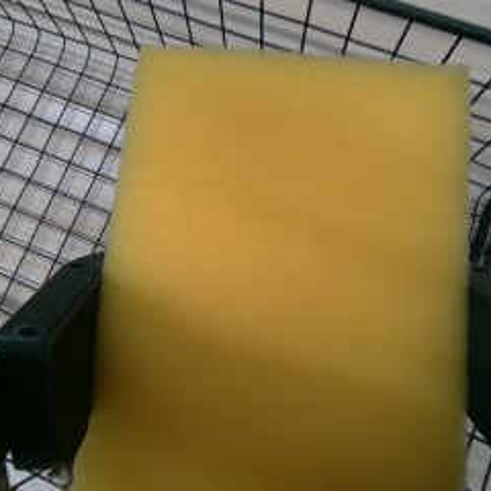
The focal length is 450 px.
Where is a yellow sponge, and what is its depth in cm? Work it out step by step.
Position in the image: (285, 277)
Endpoints: (105, 268), (467, 273)
Apparent span = √((467 − 105)² + (273 − 268)²) = 362 px
True span ≈ 6.7 cm
Distance = focal length × true span ÷ apparent span = 450 × 6.7 ÷ 362 = 8.3 cm
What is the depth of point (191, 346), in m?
0.08
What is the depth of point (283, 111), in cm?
8.4
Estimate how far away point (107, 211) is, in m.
0.18
